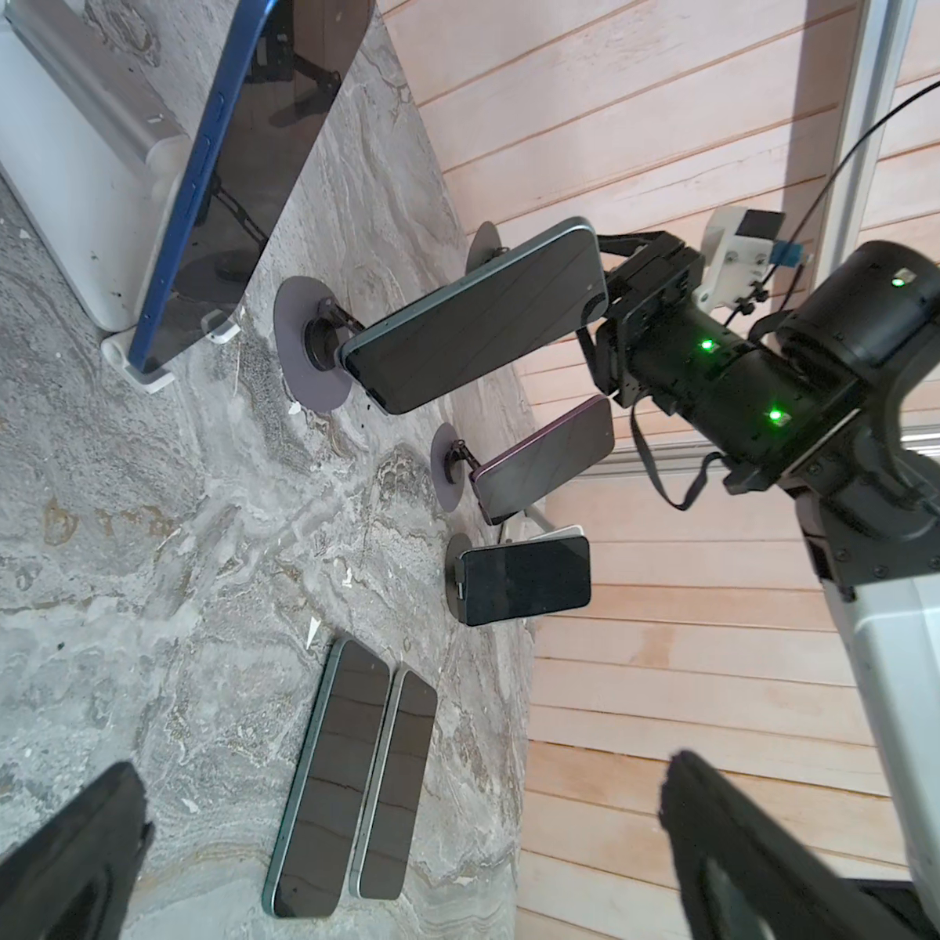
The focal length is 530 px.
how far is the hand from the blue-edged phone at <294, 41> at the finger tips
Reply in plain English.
Distance from the fingertips to the blue-edged phone at <294, 41>: 0.180 m.

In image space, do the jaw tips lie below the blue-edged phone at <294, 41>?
Yes.

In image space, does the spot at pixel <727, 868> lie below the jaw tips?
Yes.

